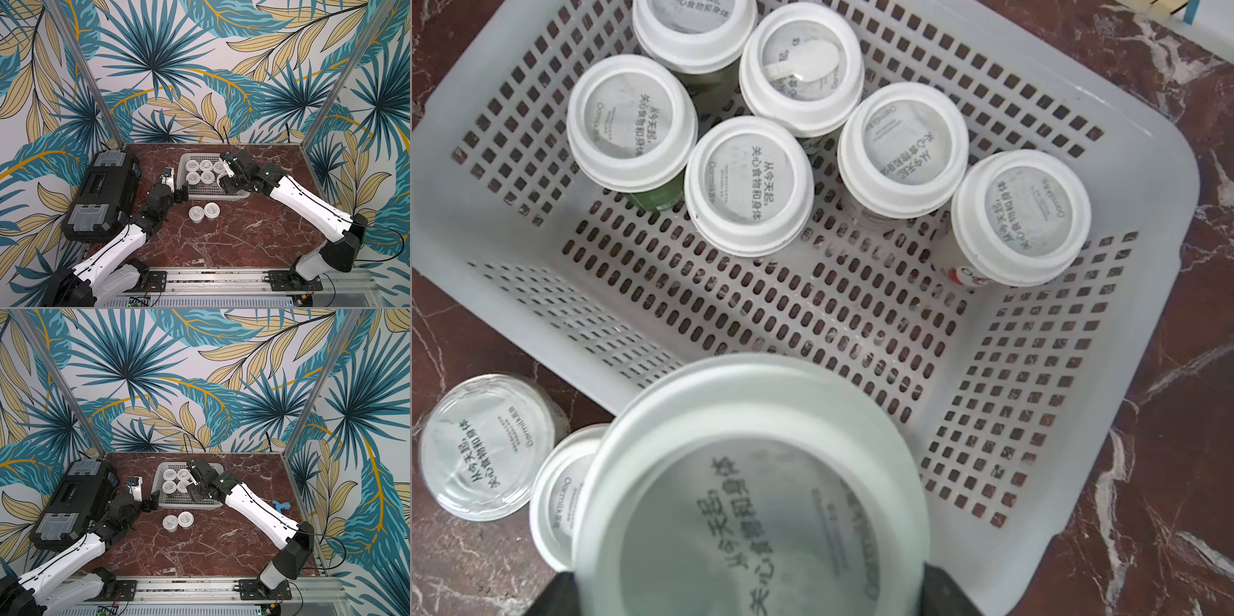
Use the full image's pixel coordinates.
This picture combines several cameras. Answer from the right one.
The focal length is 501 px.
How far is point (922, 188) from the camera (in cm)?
26.9
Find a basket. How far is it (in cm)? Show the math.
Position in the image: (1136, 125)
Edges: (484, 26), (1123, 395)
Span in the image = √((1123 - 484)² + (395 - 26)²) = 738 px
True span ≈ 35.7 cm
Depth = focal length × true span / span in the image = 501 × 35.7 / 738 = 24.2 cm
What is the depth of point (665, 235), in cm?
34.3
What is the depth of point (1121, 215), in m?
0.28
